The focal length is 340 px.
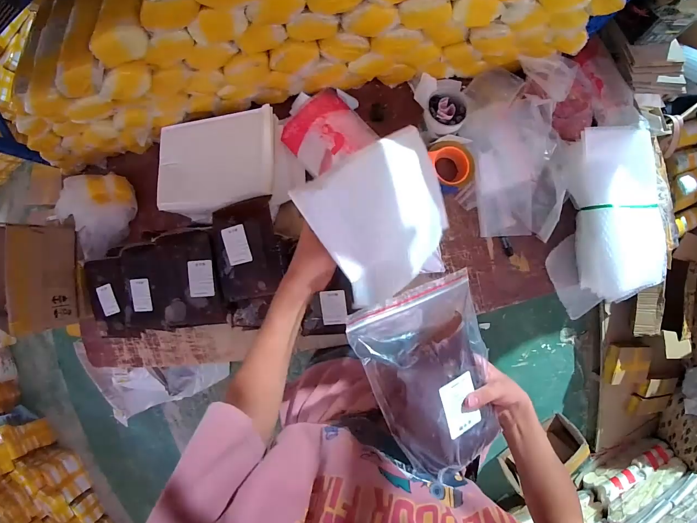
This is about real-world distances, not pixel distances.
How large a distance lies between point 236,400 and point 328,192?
0.281 m

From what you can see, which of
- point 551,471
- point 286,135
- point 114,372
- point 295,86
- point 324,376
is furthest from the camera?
point 114,372

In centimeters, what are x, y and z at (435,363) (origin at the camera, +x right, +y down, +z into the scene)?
(8.9, 10.9, 33.8)

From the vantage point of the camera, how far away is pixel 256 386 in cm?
38.2

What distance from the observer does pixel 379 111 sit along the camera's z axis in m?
0.675

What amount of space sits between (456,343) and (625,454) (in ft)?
6.224

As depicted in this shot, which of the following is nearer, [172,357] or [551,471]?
[551,471]

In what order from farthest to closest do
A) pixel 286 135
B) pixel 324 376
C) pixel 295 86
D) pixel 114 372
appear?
pixel 114 372 → pixel 286 135 → pixel 295 86 → pixel 324 376

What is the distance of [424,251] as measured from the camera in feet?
1.649

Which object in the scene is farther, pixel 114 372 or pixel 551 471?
pixel 114 372

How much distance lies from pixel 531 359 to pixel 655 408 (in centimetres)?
88.2

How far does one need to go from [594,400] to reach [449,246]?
58.13 inches

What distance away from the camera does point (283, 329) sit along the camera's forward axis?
39.1 centimetres

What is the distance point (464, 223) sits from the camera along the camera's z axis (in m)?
0.699

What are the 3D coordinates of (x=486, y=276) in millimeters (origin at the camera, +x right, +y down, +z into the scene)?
(300, 37, 699)

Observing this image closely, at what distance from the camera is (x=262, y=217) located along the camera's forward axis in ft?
1.933

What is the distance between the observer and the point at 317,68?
0.570m

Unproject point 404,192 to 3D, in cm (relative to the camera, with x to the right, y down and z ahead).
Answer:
(7.9, -9.8, 47.0)

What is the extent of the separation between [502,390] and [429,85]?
2.041 feet

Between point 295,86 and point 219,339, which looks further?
point 219,339

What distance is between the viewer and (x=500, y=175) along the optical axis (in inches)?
25.70

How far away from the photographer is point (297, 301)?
0.396m

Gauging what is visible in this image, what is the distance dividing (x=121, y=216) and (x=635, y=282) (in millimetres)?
1218
